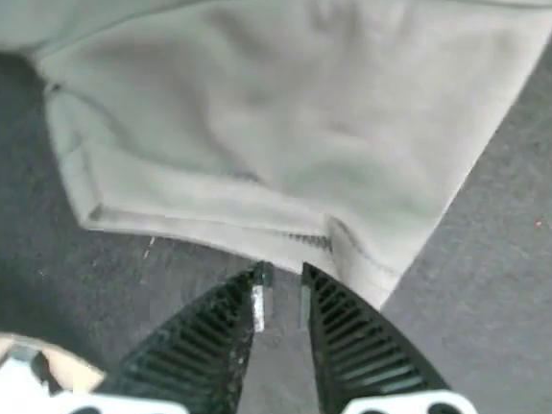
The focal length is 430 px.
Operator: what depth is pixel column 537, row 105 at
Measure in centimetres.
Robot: 12.9 cm
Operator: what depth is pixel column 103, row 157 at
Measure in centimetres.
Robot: 15.5 cm
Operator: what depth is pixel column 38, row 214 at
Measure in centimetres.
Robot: 17.2 cm
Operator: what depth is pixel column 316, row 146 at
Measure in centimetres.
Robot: 14.0 cm
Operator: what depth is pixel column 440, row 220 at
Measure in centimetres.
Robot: 15.2 cm
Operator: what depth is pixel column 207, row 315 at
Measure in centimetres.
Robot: 10.7 cm
